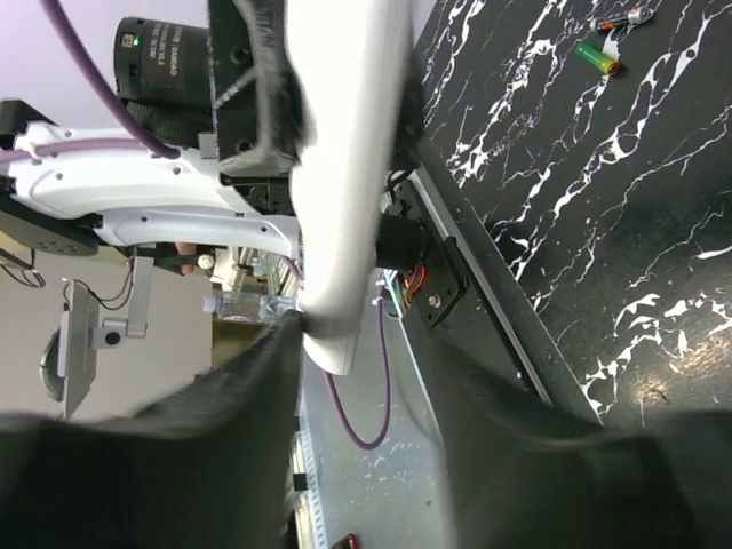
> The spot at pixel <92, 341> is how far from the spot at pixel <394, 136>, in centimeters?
Roughly 78.4 centimeters.
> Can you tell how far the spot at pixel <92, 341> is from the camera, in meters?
Roughly 0.718 meters.
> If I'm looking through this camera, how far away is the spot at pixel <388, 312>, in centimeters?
Roughly 58.6 centimeters.
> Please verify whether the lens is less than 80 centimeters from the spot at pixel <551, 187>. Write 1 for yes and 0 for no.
1
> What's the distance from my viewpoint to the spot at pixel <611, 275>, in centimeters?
Roughly 31.6 centimeters.
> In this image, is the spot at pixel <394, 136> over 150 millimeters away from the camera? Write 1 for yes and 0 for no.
0
